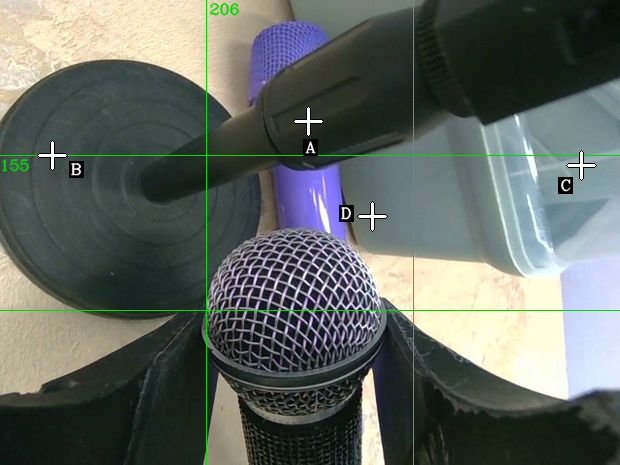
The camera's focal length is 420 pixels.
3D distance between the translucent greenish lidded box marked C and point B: 19cm
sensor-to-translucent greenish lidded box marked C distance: 16cm
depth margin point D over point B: 9cm
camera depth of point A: 8cm
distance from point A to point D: 16cm
